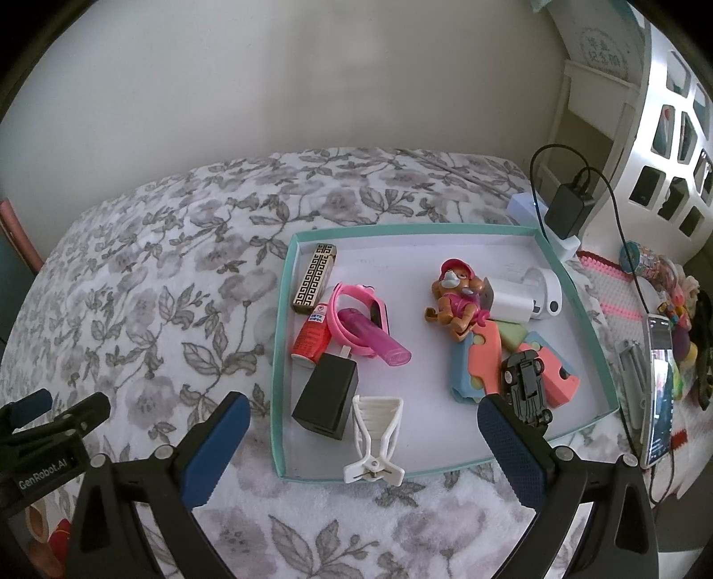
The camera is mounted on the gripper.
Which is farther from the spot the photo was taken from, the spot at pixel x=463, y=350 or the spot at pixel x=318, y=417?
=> spot at pixel x=463, y=350
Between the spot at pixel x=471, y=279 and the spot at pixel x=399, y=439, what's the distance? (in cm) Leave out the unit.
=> 14.4
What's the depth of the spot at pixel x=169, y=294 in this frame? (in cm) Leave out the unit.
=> 27.2
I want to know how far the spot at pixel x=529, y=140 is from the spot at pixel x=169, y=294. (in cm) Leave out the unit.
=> 70.8
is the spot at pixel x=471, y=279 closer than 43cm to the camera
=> yep
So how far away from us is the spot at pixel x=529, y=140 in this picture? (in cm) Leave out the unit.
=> 42.2
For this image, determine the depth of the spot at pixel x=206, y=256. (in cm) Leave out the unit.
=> 30.3
